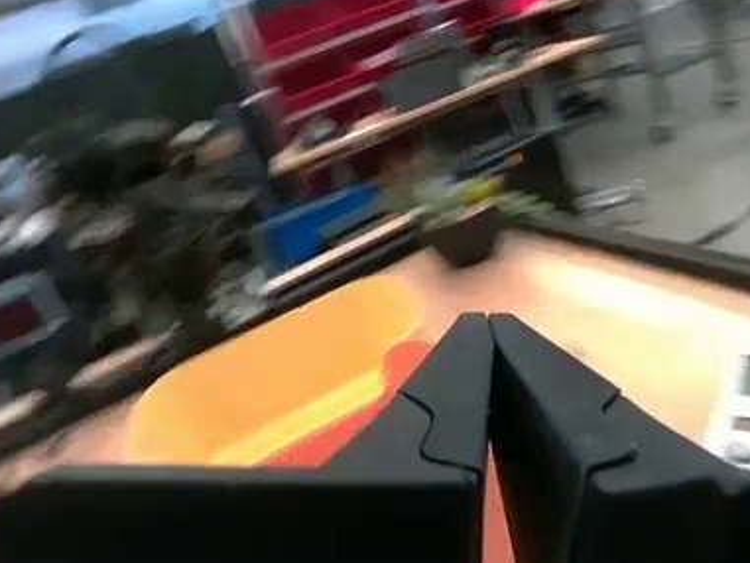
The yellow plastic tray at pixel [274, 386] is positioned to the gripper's left.
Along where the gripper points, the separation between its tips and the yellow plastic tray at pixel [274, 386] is 12.9 in.
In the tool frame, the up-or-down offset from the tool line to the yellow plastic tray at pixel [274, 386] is 9.4 in down.
